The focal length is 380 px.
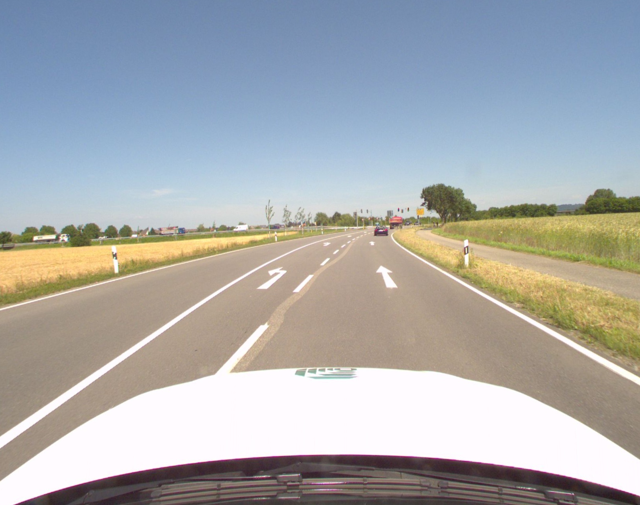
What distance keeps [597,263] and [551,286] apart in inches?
267

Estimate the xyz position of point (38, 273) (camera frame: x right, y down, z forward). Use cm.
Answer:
(-1507, 107, 2053)

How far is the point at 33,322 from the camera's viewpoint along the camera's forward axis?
639cm

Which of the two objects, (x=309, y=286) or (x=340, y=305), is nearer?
(x=340, y=305)

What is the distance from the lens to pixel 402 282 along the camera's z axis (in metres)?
9.74

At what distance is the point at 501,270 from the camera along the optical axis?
11021 millimetres

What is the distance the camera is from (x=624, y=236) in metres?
14.3

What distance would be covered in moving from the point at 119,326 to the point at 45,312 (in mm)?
2356

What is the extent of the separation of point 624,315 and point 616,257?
343 inches

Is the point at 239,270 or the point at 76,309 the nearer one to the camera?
the point at 76,309

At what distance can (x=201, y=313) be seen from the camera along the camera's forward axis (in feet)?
22.0

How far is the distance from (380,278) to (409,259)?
5.77 metres

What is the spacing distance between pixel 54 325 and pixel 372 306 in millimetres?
5253

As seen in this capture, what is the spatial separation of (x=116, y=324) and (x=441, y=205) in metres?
78.4

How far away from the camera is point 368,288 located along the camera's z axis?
891 centimetres

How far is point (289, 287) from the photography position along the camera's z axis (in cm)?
927

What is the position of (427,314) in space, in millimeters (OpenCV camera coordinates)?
(1769, 995, 6326)

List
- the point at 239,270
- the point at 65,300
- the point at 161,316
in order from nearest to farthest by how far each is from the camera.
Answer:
1. the point at 161,316
2. the point at 65,300
3. the point at 239,270

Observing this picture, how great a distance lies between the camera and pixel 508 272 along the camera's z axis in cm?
1071

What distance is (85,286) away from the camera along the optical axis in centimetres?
1052

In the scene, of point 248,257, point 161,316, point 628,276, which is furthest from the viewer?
point 248,257

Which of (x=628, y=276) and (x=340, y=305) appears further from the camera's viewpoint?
(x=628, y=276)

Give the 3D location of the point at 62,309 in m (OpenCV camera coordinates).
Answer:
(-5.00, 1.07, 7.48)
